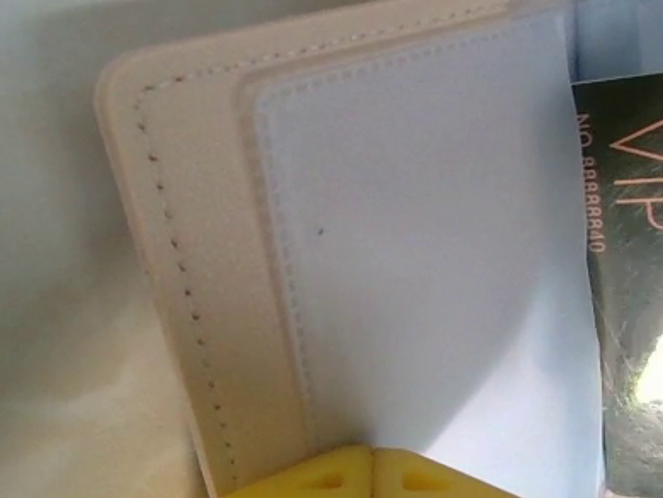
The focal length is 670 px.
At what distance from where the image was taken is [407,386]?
0.09 meters

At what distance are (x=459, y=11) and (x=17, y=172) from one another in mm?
58

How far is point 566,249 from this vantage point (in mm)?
106

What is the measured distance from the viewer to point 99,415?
0.253 feet

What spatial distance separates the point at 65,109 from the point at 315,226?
0.03 metres

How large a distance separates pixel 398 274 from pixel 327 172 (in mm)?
18

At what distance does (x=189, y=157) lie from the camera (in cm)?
7.2

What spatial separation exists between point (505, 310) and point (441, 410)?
0.02 meters

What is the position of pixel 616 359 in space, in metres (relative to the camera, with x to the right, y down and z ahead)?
(0.048, 0.019, 0.111)

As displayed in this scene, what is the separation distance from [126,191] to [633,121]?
7.3 cm

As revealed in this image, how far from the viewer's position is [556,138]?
0.10 metres

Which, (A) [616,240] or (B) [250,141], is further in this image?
(A) [616,240]

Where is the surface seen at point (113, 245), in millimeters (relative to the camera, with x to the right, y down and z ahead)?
(-24, 0, 74)

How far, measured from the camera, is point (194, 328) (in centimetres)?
7.6

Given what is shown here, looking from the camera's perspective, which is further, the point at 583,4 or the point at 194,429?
the point at 583,4

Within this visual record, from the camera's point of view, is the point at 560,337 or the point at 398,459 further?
the point at 560,337

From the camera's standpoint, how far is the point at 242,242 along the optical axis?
77 mm

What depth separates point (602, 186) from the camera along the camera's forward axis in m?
0.10

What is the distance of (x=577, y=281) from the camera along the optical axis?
0.11m

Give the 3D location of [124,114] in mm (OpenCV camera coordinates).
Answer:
(-21, -14, 69)

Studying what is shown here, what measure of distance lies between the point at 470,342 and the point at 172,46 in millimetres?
58
